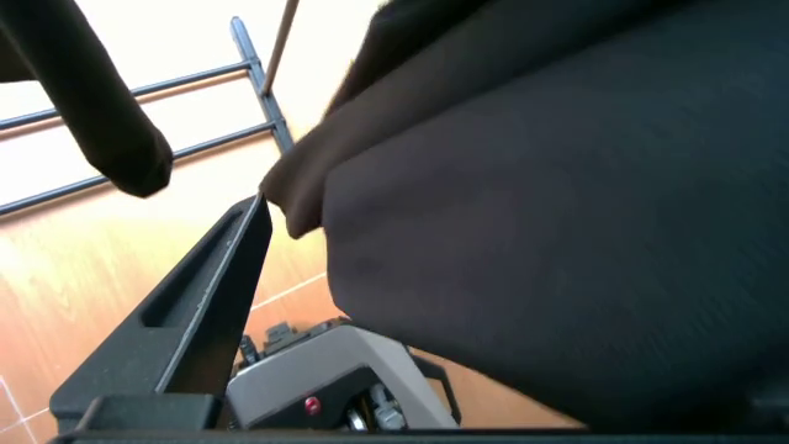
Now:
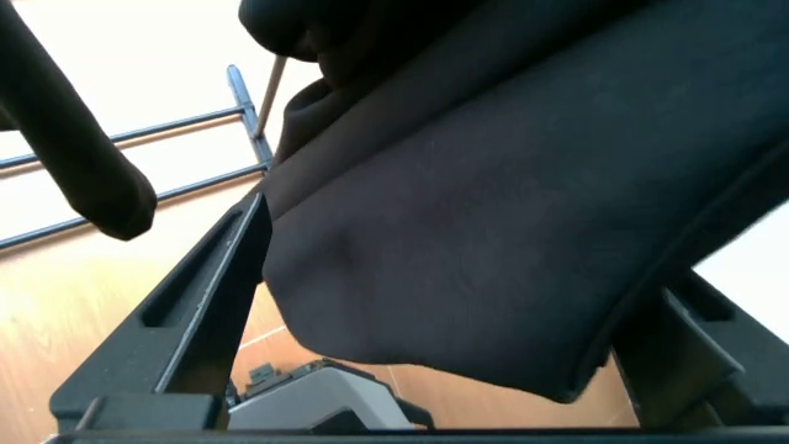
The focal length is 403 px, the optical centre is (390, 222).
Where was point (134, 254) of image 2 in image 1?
[151, 215]
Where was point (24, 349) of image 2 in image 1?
[46, 309]
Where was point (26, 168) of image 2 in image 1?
[32, 128]
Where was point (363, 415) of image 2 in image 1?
[379, 370]
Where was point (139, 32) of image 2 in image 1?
out of view
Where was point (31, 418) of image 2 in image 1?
[58, 375]
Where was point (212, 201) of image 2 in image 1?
[224, 161]
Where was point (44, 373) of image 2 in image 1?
[68, 331]
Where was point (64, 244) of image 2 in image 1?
[76, 206]
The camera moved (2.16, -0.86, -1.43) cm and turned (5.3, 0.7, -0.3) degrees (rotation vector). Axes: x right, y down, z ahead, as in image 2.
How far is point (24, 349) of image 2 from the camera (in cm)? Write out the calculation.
Same point in image 1: (46, 309)
Lens distortion: small
With the camera's turn undone = (46, 309) rotated by (-5.3, -0.7, 0.3) degrees = (28, 348)
Parallax in x = 28 − 24 = 4 px, too small to triangulate
Depth by eye ≈ 81.4 cm
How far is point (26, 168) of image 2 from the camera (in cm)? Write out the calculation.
Same point in image 1: (32, 128)
Lens distortion: small
With the camera's turn undone = (32, 128) rotated by (-5.3, -0.7, 0.3) degrees = (30, 164)
Parallax in x = 30 − 26 = 4 px, too small to triangulate
Depth by eye ≈ 86.9 cm
